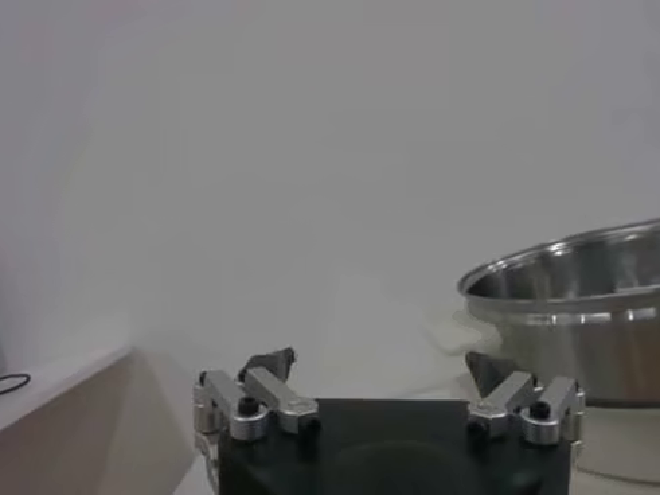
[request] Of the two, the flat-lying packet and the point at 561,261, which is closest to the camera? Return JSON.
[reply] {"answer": null}
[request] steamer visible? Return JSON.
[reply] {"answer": true}
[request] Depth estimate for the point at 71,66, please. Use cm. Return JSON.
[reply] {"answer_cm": 73.6}
